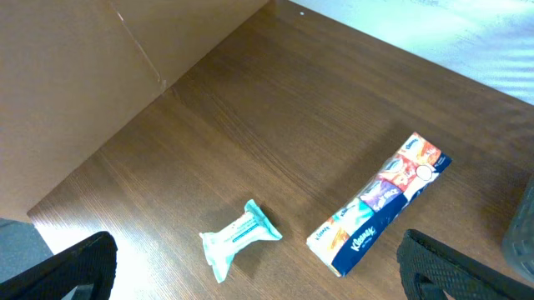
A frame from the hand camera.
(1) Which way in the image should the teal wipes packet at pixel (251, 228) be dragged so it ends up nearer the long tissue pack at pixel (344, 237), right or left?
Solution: right
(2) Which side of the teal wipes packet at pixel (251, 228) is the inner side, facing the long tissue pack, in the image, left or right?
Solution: right
